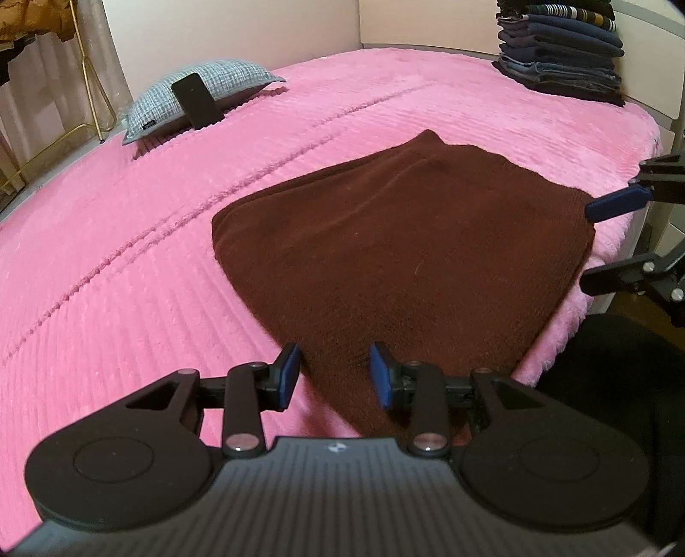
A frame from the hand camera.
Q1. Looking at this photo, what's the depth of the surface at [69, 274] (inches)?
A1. I'd estimate 12.2 inches.

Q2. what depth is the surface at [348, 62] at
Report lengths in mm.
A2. That's 929 millimeters.

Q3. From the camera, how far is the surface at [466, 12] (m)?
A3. It's about 0.879 meters away.

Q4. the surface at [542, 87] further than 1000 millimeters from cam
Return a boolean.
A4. false

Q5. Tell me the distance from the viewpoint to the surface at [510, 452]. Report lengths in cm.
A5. Looks like 5.3 centimeters.

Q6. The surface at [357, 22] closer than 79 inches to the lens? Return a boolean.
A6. true

